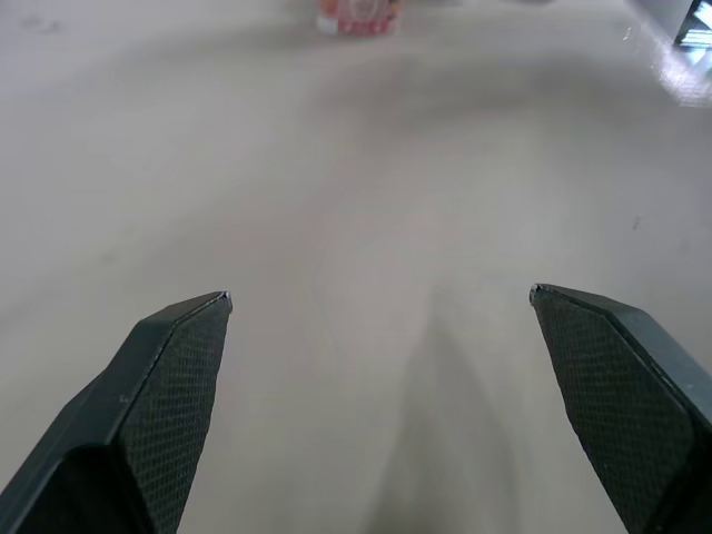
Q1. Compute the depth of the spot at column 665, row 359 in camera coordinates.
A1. 63 millimetres

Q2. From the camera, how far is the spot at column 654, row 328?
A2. 70 millimetres

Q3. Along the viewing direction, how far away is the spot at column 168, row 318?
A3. 76 millimetres

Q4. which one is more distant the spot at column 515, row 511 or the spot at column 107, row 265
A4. the spot at column 107, row 265

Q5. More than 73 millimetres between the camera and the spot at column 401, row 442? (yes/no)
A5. yes

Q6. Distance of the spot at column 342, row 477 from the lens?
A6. 101 millimetres

